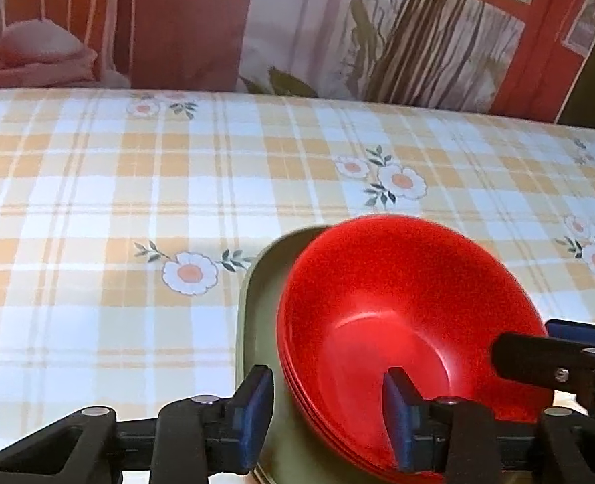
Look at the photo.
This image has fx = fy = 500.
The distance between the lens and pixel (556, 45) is forty-four centimetres.
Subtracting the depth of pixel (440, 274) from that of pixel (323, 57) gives twenty-five centimetres.
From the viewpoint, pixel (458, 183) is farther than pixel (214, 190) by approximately five centimetres.
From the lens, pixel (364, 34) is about forty-three centimetres away.
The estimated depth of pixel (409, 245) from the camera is nineteen centimetres.
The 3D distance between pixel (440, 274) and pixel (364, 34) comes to thirty-one centimetres.
